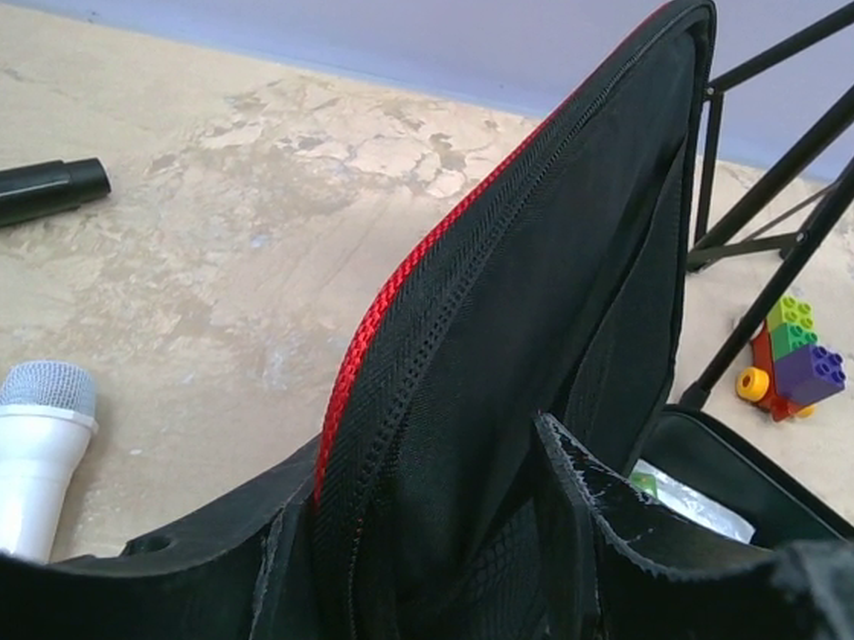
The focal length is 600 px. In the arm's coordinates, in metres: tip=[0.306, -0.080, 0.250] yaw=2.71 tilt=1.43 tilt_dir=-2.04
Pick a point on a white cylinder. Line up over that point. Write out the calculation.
White cylinder: pixel (34, 442)
Going straight down, the gripper lands at: (449, 422)
Error right in the image ≈ -0.160 m
Error up in the image ≈ 0.051 m, ignoring height (the point only appears below the landing spot because of the viewpoint)
Image right, in the arm's axes = (cos(yaw), sin(yaw)) = (cos(2.71), sin(2.71)) = (-0.908, 0.418)
Image up, in the arm's axes = (-sin(yaw), cos(yaw)) = (-0.418, -0.908)
Move = error right * image right + error up * image up = -0.160 * (-0.908, 0.418) + 0.051 * (-0.418, -0.908) = (0.124, -0.113) m
Goal = tip + move = (0.306, -0.080) + (0.124, -0.113) = (0.430, -0.193) m
Length of the move = sqrt(0.124^2 + (-0.113)^2) = 0.168 m
Lined up already (within 0.02 m)? 0.168 >= 0.02, so no
